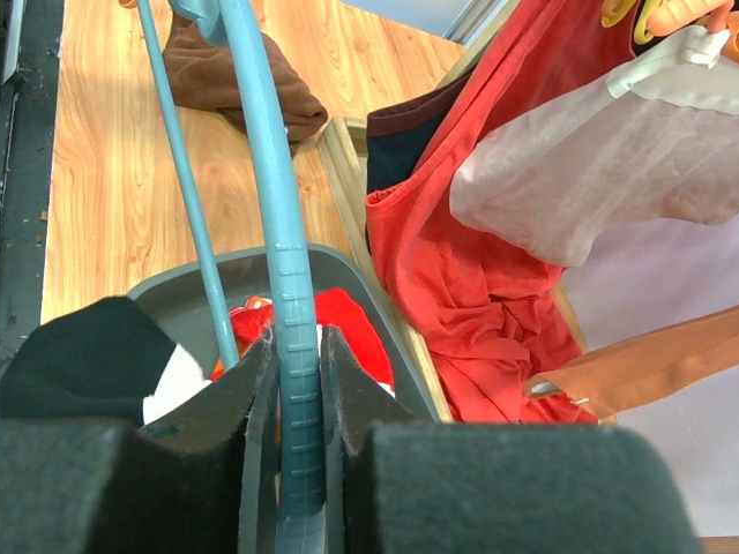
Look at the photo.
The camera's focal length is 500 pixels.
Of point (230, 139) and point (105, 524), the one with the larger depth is point (230, 139).
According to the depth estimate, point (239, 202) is 21.6 in from the camera.
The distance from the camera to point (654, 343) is 12.1 in.
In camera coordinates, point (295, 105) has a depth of 23.5 in.
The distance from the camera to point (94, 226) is 17.6 in.
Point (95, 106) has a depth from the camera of 19.9 in.
